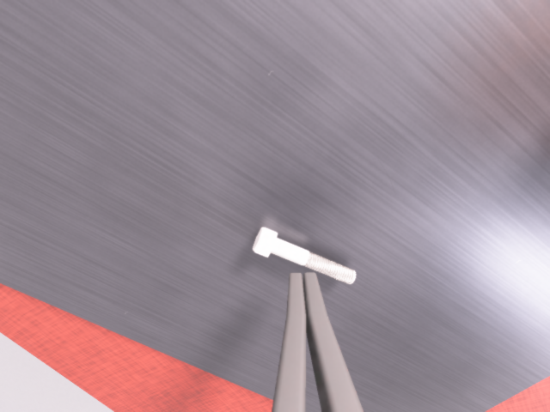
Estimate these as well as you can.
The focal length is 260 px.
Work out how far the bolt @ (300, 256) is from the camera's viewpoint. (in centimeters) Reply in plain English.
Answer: The depth of the bolt @ (300, 256) is 12.8 cm.
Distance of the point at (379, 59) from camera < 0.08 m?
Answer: No.
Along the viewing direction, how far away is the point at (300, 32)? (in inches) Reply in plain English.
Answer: Seen from the camera, the point at (300, 32) lies at a depth of 3.9 in.
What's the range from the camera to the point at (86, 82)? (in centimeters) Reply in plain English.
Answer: The point at (86, 82) has a depth from the camera of 10.6 cm.
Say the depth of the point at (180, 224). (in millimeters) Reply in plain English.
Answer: From the viewpoint of this photo, the point at (180, 224) is 133 mm away.
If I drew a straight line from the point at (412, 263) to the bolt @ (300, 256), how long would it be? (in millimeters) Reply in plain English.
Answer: The point at (412, 263) and the bolt @ (300, 256) sit about 63 mm from each other.
